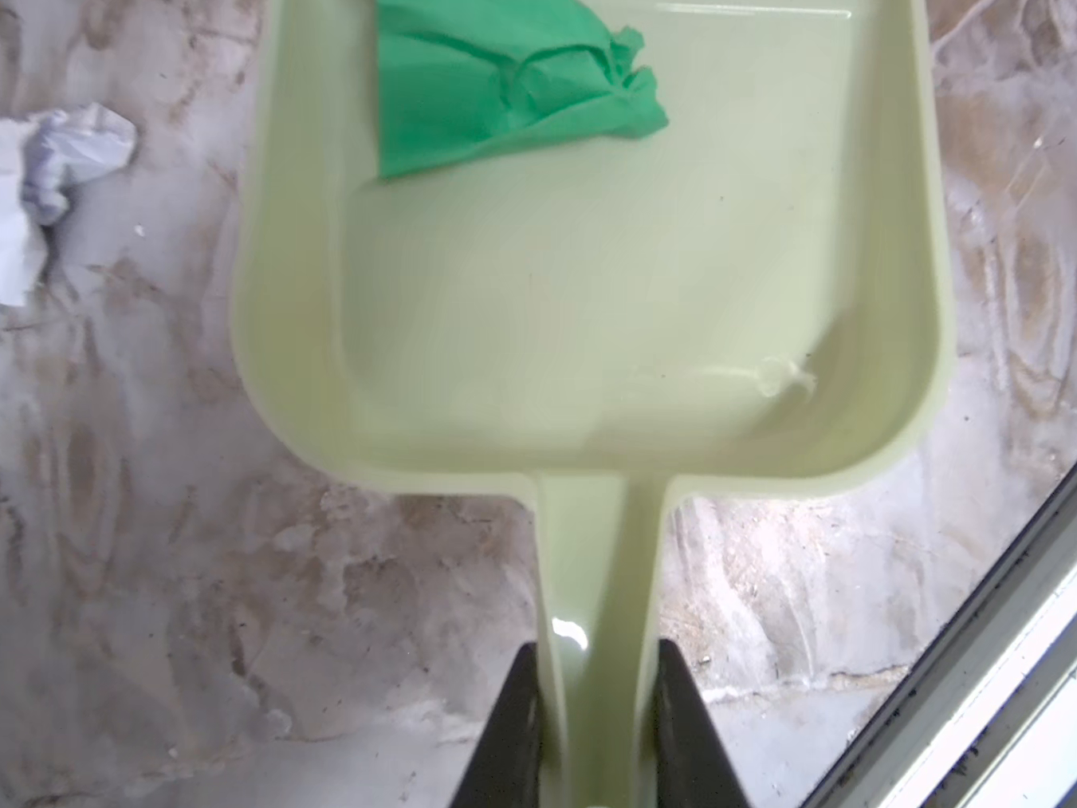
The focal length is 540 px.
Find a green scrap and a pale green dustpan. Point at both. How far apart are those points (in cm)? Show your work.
Green scrap: at (509, 72), depth ≈ 11.4 cm
Pale green dustpan: at (599, 328), depth ≈ 11.1 cm
Gap across the image ≈ 5.5 cm
Depth gap = 11.4 − 11.1 = 0.3 cm
Total distance = √(gap across the image² + depth gap²) = √(5.5² + 0.3²) = 5.5 cm
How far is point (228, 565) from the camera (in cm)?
17.0
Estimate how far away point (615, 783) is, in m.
0.065
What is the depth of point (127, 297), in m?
0.173
